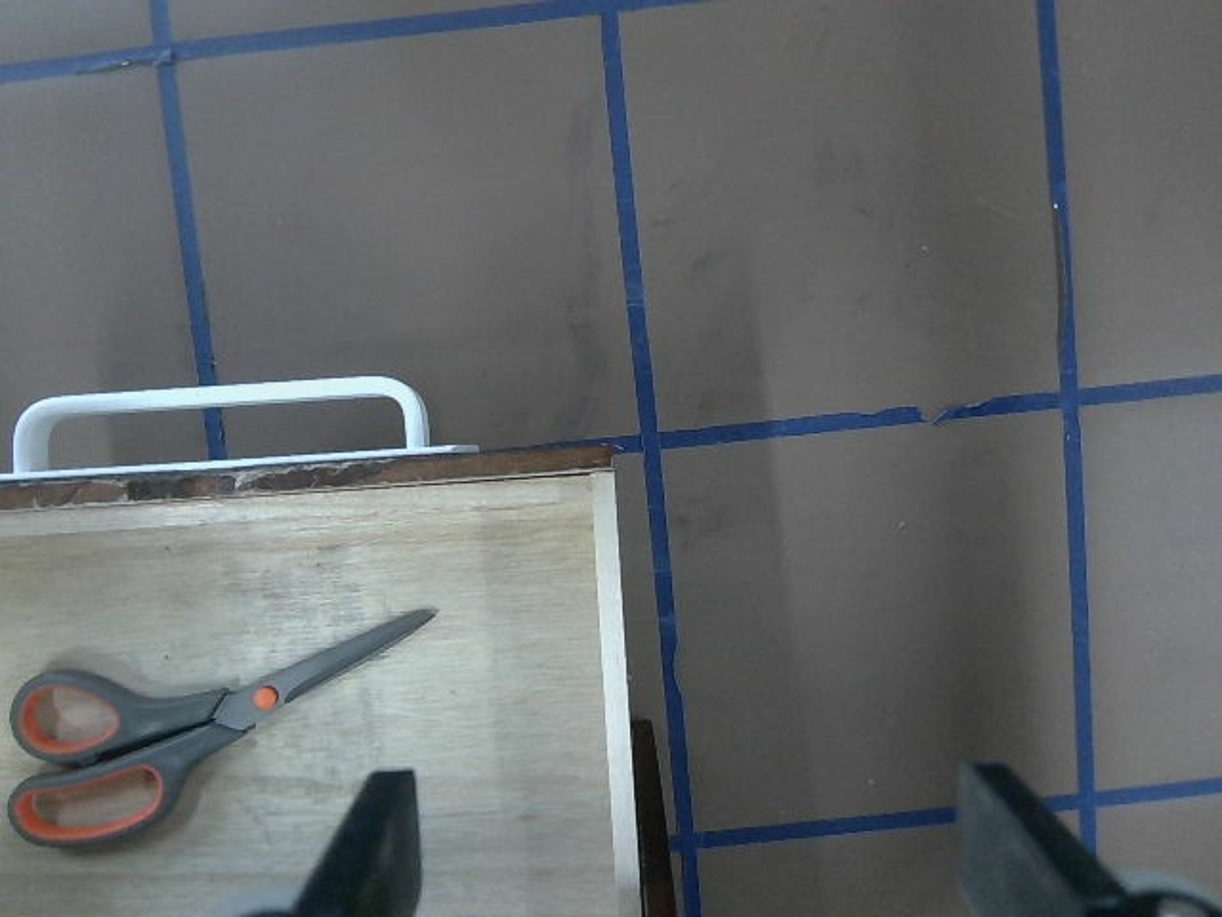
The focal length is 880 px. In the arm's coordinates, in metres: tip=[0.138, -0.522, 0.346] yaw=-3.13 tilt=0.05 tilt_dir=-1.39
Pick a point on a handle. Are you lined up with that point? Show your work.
Handle: at (100, 803)
Where the gripper would land: (643, 532)
Error right in the image: about -0.237 m
Error up in the image: about -0.093 m
Image right, in the arm's axes = (cos(yaw), sin(yaw)) = (cos(-3.13), sin(-3.13)) = (-1.000, -0.012)
Image up, in the arm's axes = (-sin(yaw), cos(yaw)) = (0.012, -1.000)
Move = error right * image right + error up * image up = -0.237 * (-1.000, -0.012) + (-0.093) * (0.012, -1.000) = (0.236, 0.096) m
Target = tip + move = (0.138, -0.522) + (0.236, 0.096) = (0.374, -0.426) m
Length of the move = sqrt(0.236^2 + 0.096^2) = 0.255 m
Lined up (within 0.02 m)? 0.255 >= 0.02, so no
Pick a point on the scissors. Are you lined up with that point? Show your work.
Scissors: at (128, 746)
Where the gripper would land: (643, 532)
Error right in the image: about -0.221 m
Error up in the image: about -0.066 m
Image right, in the arm's axes = (cos(yaw), sin(yaw)) = (cos(-3.13), sin(-3.13)) = (-1.000, -0.012)
Image up, in the arm's axes = (-sin(yaw), cos(yaw)) = (0.012, -1.000)
Move = error right * image right + error up * image up = -0.221 * (-1.000, -0.012) + (-0.066) * (0.012, -1.000) = (0.220, 0.069) m
Target = tip + move = (0.138, -0.522) + (0.220, 0.069) = (0.358, -0.453) m
Length of the move = sqrt(0.220^2 + 0.069^2) = 0.231 m
Lined up (within 0.02 m)? 0.231 >= 0.02, so no
